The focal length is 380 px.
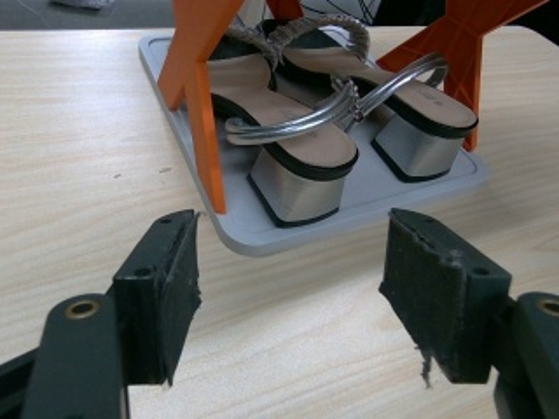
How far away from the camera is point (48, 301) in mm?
195

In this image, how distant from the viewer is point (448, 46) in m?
0.331

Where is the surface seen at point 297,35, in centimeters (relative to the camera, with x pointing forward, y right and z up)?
(35.2, 1.7, 16.1)

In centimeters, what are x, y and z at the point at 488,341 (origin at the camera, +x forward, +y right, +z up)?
(7.3, 3.9, -2.5)

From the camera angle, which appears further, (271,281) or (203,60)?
(271,281)

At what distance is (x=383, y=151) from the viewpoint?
0.309 metres

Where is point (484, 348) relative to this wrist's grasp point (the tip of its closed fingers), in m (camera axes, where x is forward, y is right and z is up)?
(-0.041, 0.035, -0.019)

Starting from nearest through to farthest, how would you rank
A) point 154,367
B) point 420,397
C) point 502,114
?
point 154,367, point 420,397, point 502,114

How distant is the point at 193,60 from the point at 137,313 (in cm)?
17.9

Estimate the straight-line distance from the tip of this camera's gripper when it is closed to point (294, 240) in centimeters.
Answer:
13.4

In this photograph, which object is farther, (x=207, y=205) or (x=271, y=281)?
(x=207, y=205)

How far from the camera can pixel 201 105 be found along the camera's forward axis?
0.723 feet

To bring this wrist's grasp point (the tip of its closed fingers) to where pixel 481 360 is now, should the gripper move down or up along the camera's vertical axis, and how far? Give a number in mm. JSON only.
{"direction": "down", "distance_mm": 21}

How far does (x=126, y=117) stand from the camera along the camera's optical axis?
29.5 centimetres

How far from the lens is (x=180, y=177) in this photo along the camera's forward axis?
269mm

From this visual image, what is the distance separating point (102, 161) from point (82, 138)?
0.028m

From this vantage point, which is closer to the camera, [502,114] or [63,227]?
[63,227]

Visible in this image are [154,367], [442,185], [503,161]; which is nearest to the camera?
[154,367]

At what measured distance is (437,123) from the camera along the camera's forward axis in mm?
264

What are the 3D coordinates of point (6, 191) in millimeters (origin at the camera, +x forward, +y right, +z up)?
(231, -174, 12)

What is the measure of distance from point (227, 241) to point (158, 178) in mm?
72

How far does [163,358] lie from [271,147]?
0.534 ft

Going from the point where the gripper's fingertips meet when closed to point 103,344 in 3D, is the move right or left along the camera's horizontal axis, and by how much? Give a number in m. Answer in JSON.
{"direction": "left", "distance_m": 0.032}

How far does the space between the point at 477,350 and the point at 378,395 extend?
0.149 m

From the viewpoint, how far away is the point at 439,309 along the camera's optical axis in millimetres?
78

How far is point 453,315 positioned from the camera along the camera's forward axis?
0.074 metres

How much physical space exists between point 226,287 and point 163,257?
0.150 m
